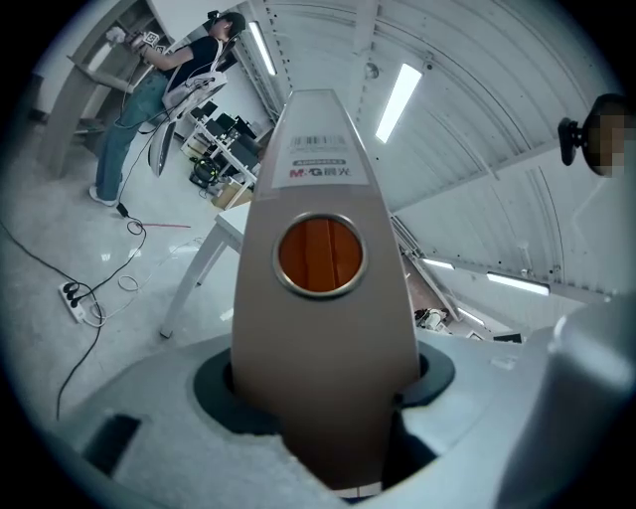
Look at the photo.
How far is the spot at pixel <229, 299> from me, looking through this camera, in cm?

~111.5 centimeters

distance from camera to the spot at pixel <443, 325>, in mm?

~4932 millimeters

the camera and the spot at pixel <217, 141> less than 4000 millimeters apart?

yes

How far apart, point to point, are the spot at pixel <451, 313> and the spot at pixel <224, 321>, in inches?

~288.3 inches

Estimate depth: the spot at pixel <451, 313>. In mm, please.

~4682 millimeters

